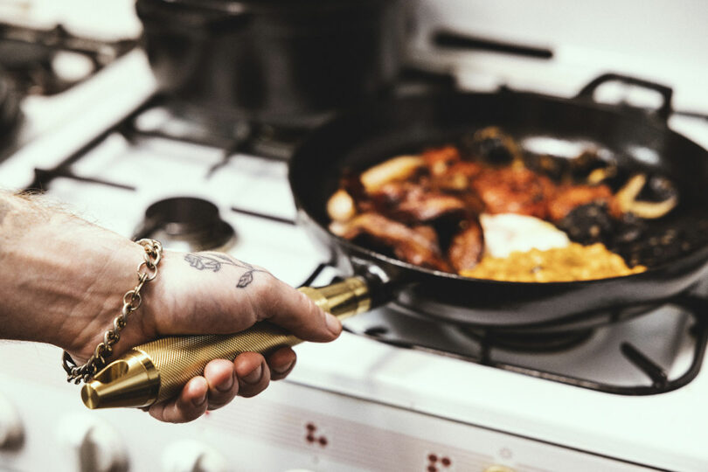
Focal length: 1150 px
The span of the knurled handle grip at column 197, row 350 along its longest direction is 14 cm.
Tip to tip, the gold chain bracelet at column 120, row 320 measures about 8 cm.
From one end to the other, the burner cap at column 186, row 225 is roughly 6 cm.
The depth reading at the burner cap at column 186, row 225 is 71 cm.
